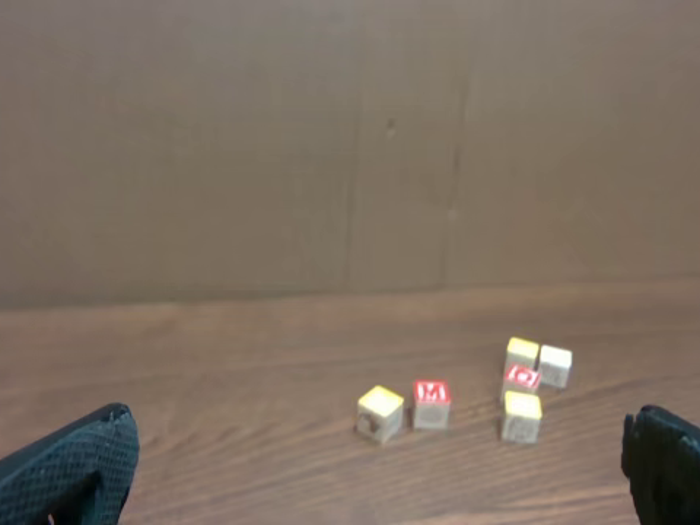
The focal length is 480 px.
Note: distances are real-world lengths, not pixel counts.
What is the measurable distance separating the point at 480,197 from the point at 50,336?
0.566m

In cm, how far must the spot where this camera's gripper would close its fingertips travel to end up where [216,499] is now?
30.8

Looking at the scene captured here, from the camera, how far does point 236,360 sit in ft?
1.687

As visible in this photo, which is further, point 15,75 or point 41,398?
point 15,75

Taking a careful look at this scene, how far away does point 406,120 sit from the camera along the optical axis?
61.3cm

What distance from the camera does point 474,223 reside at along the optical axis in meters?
0.687

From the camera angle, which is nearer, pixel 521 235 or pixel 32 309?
pixel 32 309

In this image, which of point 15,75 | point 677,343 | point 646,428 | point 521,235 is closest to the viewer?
point 646,428

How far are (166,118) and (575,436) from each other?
0.551 metres

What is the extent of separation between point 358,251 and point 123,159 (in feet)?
1.025

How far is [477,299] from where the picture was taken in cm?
67.6

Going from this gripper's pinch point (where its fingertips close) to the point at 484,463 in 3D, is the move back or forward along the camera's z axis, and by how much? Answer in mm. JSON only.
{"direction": "forward", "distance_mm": 294}

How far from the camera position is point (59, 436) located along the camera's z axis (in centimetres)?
7.9

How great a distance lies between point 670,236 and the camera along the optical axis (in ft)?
2.524

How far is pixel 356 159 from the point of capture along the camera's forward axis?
619 millimetres

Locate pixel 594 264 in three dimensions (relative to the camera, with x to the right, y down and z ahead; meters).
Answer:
(0.403, 0.004, 0.757)

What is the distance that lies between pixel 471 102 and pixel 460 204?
0.140 metres

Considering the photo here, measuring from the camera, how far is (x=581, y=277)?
762 mm

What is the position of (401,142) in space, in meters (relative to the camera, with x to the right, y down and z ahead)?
(0.069, -0.158, 0.622)

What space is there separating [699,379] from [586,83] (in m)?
0.410

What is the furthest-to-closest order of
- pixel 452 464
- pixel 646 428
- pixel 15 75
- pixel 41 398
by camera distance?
pixel 15 75 → pixel 41 398 → pixel 452 464 → pixel 646 428

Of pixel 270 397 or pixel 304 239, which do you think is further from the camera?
pixel 304 239

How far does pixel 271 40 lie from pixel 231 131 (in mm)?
116

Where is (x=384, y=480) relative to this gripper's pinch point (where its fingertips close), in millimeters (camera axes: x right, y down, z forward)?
(23, 137, 275)

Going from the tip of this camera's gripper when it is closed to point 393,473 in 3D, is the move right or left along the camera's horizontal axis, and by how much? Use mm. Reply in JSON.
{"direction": "right", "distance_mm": 30}

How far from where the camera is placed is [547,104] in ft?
2.108

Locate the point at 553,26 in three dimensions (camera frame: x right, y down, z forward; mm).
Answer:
(267, -309, 604)
